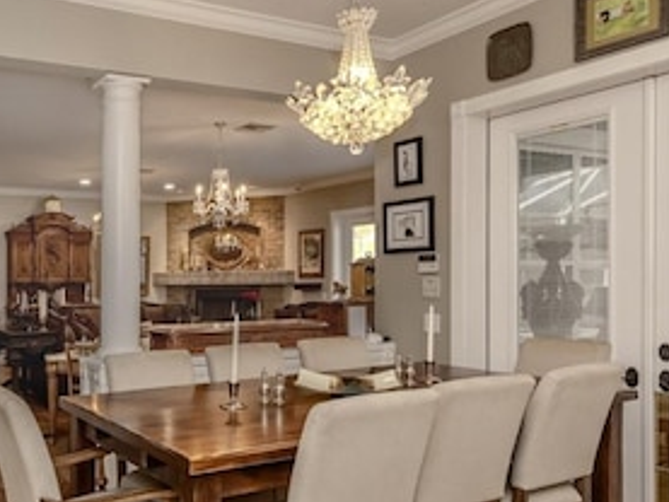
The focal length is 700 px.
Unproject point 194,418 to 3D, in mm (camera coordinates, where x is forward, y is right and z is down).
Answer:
(2103, -438, 523)

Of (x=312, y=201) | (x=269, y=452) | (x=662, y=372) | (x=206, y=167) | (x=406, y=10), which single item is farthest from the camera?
(x=312, y=201)

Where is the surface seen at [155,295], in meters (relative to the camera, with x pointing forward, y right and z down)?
(10.05, -2.65, 0.66)

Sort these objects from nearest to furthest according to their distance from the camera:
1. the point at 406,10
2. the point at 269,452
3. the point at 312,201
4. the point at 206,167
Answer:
the point at 269,452 < the point at 406,10 < the point at 206,167 < the point at 312,201

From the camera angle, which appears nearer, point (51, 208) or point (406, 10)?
point (406, 10)

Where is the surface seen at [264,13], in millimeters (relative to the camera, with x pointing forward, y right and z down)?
(3980, -415, -1251)

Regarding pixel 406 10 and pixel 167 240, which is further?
pixel 167 240

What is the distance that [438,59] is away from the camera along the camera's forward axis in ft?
14.6

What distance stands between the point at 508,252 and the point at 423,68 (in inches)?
47.8

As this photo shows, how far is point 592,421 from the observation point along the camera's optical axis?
100 inches

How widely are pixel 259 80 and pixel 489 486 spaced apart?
2.67m

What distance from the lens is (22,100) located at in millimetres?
5000

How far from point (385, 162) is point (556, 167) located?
3.63ft

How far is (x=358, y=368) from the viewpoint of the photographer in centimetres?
345

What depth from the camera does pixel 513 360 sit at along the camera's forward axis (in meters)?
4.12

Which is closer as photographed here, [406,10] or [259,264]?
[406,10]

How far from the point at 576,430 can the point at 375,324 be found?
228cm

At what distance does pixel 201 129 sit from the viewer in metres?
6.24

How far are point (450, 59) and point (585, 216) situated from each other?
1.19m

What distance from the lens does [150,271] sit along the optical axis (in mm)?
10170

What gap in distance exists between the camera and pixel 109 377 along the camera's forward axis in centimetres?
266

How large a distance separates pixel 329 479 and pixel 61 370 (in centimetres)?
406

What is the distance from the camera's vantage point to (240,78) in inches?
158
